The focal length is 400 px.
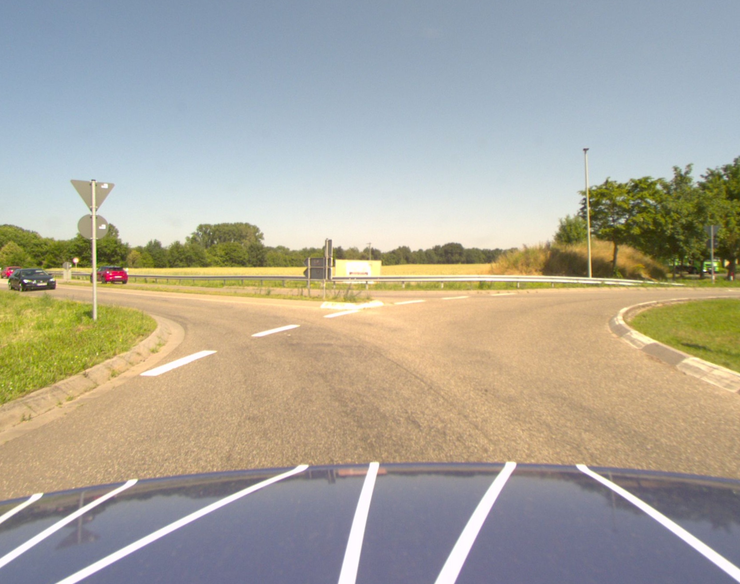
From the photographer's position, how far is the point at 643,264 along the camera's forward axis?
122 ft

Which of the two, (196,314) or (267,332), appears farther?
(196,314)

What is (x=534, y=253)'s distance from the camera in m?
32.7

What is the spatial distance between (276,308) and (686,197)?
2929cm

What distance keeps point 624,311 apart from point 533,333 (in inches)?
216

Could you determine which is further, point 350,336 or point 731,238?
point 731,238

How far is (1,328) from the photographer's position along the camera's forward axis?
32.6 ft

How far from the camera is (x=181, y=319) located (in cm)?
1303

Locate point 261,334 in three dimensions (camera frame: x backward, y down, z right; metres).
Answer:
(-9.64, 0.97, -2.54)

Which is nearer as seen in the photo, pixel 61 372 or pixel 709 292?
pixel 61 372

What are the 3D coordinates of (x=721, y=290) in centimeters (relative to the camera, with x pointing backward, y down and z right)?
(-2146, -10, 1888)

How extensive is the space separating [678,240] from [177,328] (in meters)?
31.5

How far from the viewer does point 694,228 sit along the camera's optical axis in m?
27.4

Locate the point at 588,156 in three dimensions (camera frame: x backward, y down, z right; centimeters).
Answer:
(-2214, -767, 1236)

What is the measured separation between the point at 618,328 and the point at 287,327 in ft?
25.1

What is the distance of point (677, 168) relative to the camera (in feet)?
90.2

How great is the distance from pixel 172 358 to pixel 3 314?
31.6 feet

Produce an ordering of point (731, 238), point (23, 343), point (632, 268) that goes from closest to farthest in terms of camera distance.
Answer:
point (23, 343), point (731, 238), point (632, 268)

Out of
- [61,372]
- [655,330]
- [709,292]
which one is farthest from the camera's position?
[709,292]

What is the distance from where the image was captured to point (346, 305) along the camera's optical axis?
13.7 metres

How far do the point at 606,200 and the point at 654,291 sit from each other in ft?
28.5

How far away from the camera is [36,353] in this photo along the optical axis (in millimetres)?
7138

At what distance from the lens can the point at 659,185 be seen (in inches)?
1051
